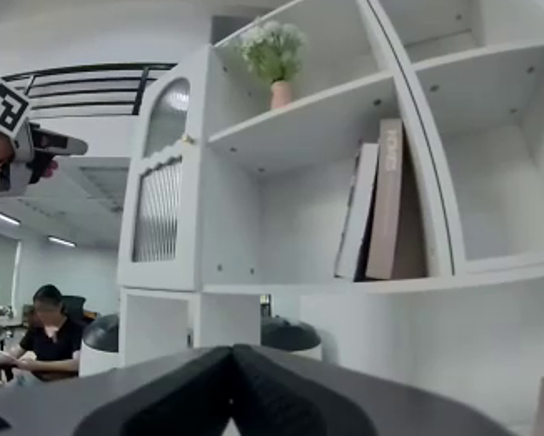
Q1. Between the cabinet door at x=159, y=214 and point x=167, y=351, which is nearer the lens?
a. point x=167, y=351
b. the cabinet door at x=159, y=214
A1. b

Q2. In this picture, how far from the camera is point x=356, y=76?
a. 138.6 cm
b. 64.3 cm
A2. b

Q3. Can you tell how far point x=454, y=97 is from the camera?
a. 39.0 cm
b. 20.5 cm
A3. a

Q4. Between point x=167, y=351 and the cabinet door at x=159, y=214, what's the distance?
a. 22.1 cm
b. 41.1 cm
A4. b

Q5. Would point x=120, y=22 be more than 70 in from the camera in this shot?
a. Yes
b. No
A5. a

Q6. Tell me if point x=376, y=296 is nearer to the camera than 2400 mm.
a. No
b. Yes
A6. b

